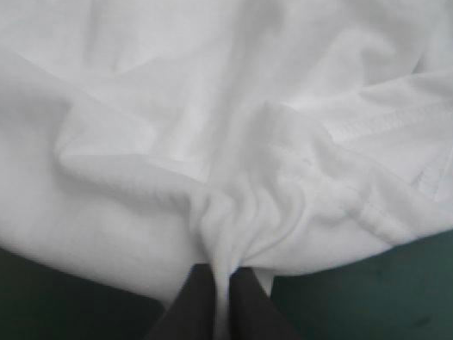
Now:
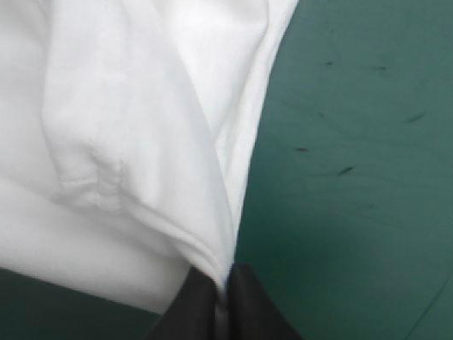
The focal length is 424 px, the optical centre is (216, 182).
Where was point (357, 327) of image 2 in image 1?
out of view
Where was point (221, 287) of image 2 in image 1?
on the gripper
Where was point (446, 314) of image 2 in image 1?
out of view
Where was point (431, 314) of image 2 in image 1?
out of view
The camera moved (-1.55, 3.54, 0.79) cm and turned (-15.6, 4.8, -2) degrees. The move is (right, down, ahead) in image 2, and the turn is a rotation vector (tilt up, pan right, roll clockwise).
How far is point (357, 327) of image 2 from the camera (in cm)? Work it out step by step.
Same point in image 1: out of view, so can't triangulate
Depth ≈ 16.9 cm
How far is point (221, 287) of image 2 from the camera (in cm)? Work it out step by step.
Same point in image 1: it moves with the camera, so can't triangulate
Depth ≈ 10.7 cm
